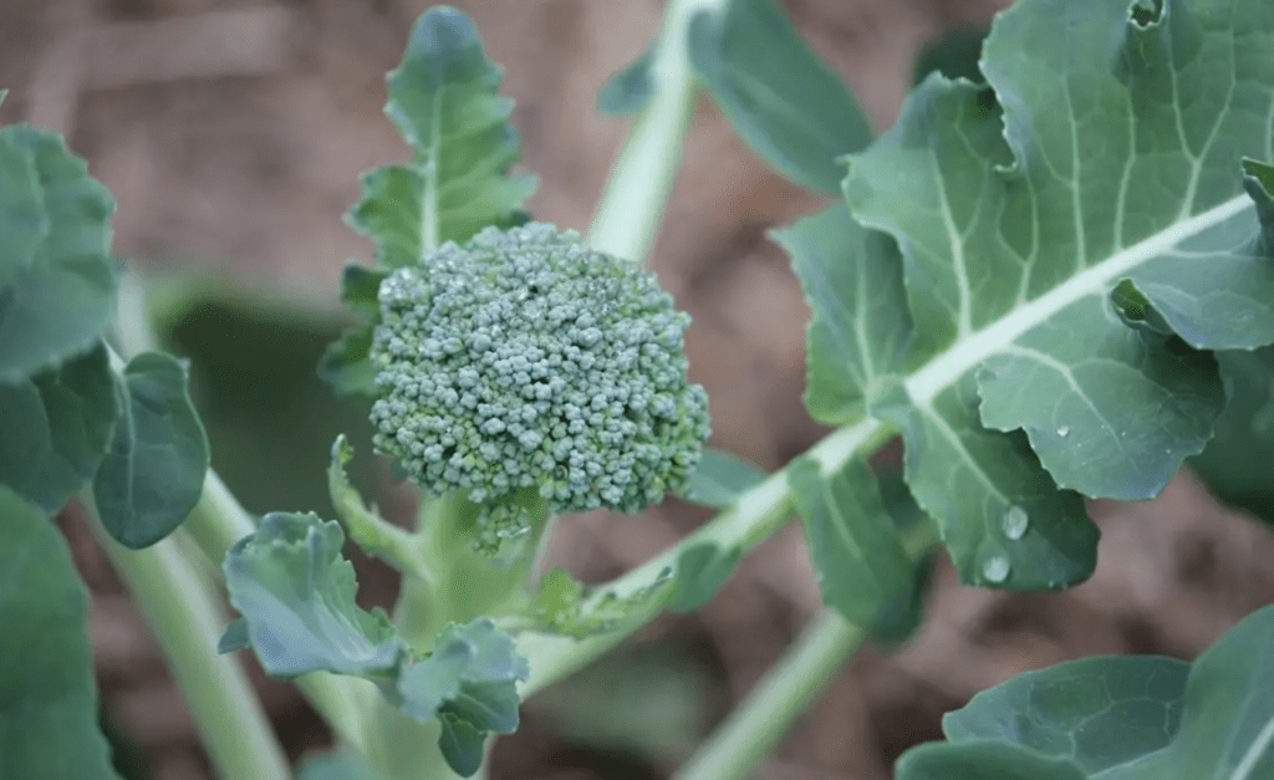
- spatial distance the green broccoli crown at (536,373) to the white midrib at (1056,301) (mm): 122
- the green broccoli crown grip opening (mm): 73
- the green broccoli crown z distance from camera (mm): 414
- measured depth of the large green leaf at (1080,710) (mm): 412
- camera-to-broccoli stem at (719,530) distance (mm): 460
